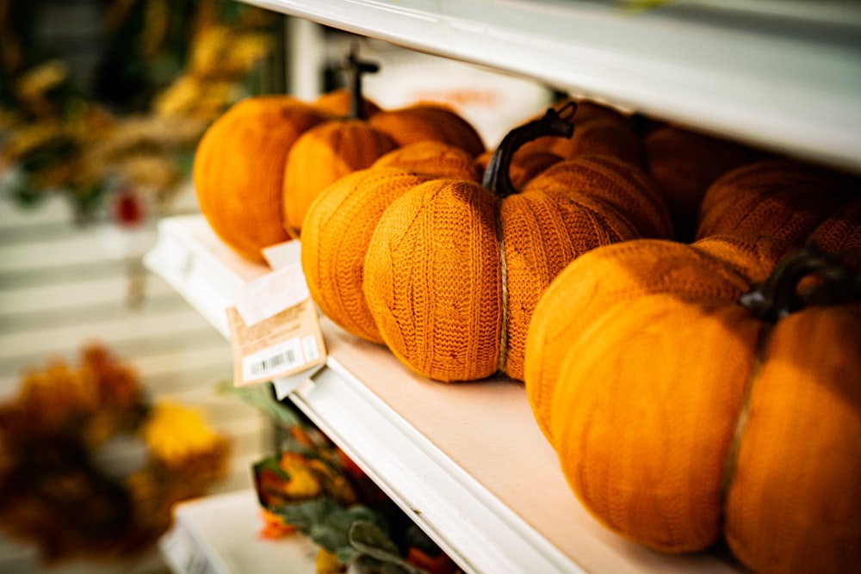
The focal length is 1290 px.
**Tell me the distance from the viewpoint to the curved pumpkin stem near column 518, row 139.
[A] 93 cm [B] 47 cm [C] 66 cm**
C

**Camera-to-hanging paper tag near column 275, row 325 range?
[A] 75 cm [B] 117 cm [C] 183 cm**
A

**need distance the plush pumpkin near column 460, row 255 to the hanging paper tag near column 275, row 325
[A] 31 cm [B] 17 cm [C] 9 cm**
B

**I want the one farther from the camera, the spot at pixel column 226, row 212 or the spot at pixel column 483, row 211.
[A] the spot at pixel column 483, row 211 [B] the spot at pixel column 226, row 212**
B

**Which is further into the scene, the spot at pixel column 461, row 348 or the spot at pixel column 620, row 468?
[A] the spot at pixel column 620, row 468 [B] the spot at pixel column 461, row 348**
B

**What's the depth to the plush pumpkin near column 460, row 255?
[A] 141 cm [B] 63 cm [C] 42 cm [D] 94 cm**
B

